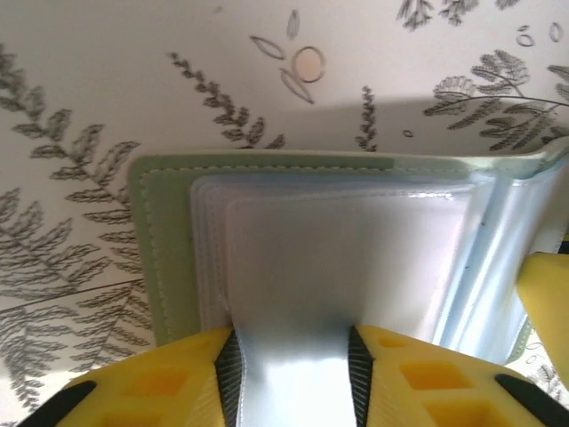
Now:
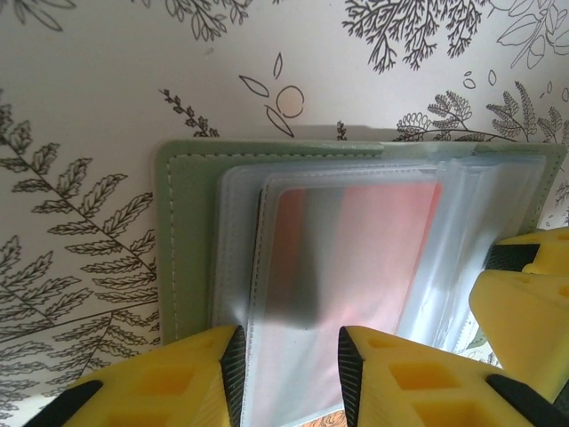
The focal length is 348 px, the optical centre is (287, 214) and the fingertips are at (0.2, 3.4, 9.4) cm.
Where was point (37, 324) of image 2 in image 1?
[62, 289]
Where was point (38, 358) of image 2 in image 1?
[65, 322]
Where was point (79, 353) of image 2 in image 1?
[102, 321]
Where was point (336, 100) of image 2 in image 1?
[361, 63]
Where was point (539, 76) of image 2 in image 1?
out of view
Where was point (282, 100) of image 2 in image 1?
[299, 62]
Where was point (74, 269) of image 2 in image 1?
[92, 237]
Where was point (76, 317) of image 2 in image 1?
[97, 284]
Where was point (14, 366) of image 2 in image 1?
[44, 327]
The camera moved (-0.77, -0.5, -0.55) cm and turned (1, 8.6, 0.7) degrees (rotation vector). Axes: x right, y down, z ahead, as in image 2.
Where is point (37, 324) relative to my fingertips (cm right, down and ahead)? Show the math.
Same point in image 1: (62, 289)
Lens distortion: small
Without the rotation = (62, 289) rotated by (-1, -8.6, -0.7) degrees = (-21, 308)
Shift in x = -21 - 37 = -58 px
Pixels from centre = -21 - 287 = -308 px
Depth = (focal length * move right - pixels from centre * move ahead) / shift = (348 * (-0.77) - (-308) * (-0.55)) / (-58) = (-267.96 - 169.4) / (-58) = -437.36 / (-58) = 7.5 cm
Right of the camera = (x - centre x) * depth / focal length = (37 - 287) * 7.5 / 348 = -5.4 cm
Down from the camera = (y - centre y) * depth / focal length = (324 - 214) * 7.5 / 348 = 2.4 cm
Offset = (right, down, depth) - fingertips = (-5.4, 2.4, 7.5) - (0.2, 3.4, 9.4) = (-5.6, -1.0, -1.9) cm
Between the fingers? no
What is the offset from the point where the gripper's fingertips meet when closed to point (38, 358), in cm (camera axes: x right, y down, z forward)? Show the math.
Same point in image 1: (65, 322)
Lens distortion: small
Without the rotation = (65, 322) rotated by (-1, -8.6, -0.7) degrees = (-17, 345)
Shift in x = -17 - 38 = -55 px
Pixels from centre = -17 - 287 = -304 px
Depth = (focal length * move right - pixels from centre * move ahead) / shift = (348 * (-0.77) - (-304) * (-0.55)) / (-55) = (-267.96 - 167.2) / (-55) = -435.16 / (-55) = 7.9 cm
Right of the camera = (x - centre x) * depth / focal length = (38 - 287) * 7.9 / 348 = -5.7 cm
Down from the camera = (y - centre y) * depth / focal length = (358 - 214) * 7.9 / 348 = 3.3 cm
Offset = (right, down, depth) - fingertips = (-5.7, 3.3, 7.9) - (0.2, 3.4, 9.4) = (-5.9, -0.1, -1.5) cm
Between the fingers? no
